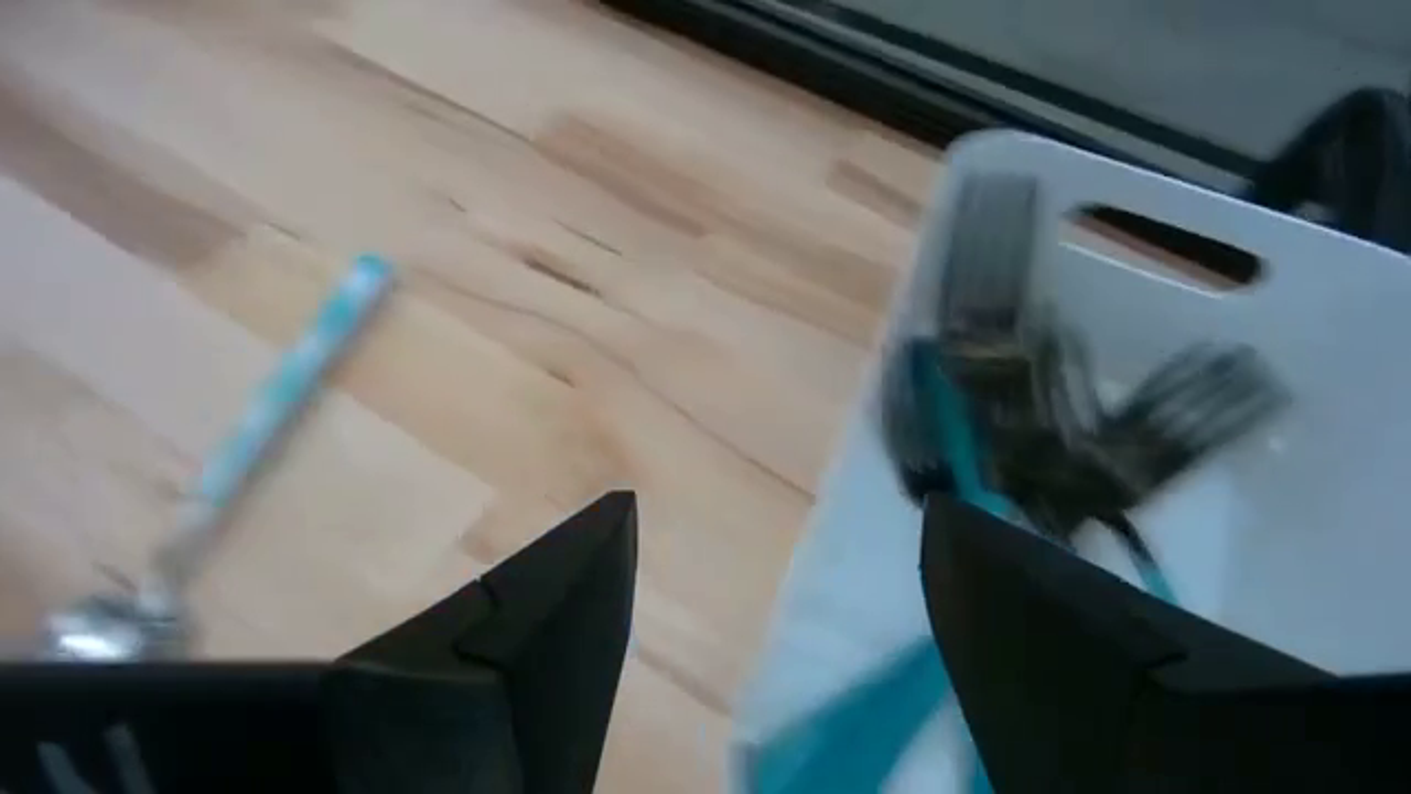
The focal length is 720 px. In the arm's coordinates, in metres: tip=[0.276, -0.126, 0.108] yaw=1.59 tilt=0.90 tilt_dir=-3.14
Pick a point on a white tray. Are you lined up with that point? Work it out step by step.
White tray: pixel (1304, 420)
Spot straight below the gripper: (747, 664)
Error right in the image ≈ 0.161 m
Error up in the image ≈ 0.060 m
Image right, in the arm's axes = (cos(yaw), sin(yaw)) = (cos(1.59), sin(1.59)) = (-0.019, 1.000)
Image up, in the arm's axes = (-sin(yaw), cos(yaw)) = (-1.000, -0.019)
Move = error right × image right + error up × image up = 0.161 × (-0.019, 1.000) + 0.060 × (-1.000, -0.019) = (-0.063, 0.160) m
Goal = tip + move = (0.276, -0.126) + (-0.063, 0.160) = (0.213, 0.034) m
Length of the move = √((-0.063)² + 0.160²) = 0.172 m
Lined up (within 0.02 m)? 0.172 ≥ 0.02, so no
